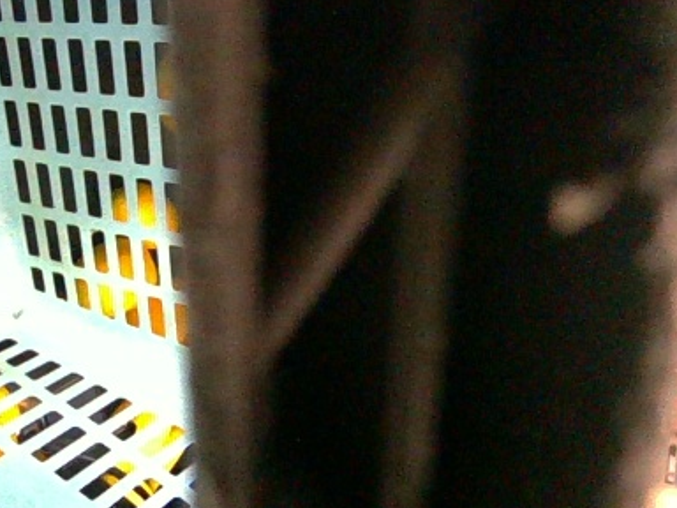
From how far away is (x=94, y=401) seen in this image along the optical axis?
0.300m

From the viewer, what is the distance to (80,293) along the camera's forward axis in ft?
1.072

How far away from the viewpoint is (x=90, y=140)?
11.40 inches

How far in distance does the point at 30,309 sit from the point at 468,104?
0.320m

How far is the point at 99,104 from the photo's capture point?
27.9 cm

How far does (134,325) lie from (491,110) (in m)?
0.260

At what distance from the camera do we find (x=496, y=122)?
0.083 meters

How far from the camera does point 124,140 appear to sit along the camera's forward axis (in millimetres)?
278

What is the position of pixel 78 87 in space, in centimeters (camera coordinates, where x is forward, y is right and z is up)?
(28.4, -10.7, 6.9)

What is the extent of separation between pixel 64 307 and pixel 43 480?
100mm

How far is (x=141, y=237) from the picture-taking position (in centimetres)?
29.3

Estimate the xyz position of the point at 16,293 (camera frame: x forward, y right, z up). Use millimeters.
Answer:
(347, -166, -20)

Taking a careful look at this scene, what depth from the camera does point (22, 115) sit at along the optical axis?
0.306m
